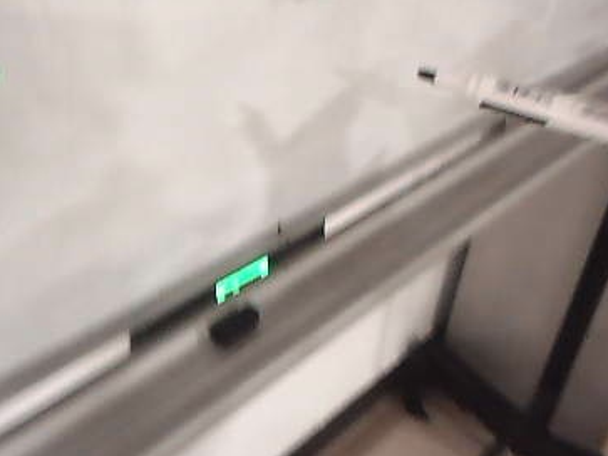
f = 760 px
line length the whiteboard tray at 206,384 to the surface at 578,414 (metres): 1.20
depth to the whiteboard tray at 206,384 (metres): 0.45
deeper object, the surface at 426,426 vs the surface at 515,103: surface at 426,426
distance camera to the surface at 536,431 (metres): 1.55
distance the surface at 426,426 to the surface at 536,431 (metres): 0.25
measured distance the surface at 374,366 to the surface at 370,347 (metres): 0.09
estimated depth of the surface at 578,414 (metres): 1.48
real distance the surface at 521,421 to the surface at 515,103 (metres): 1.36
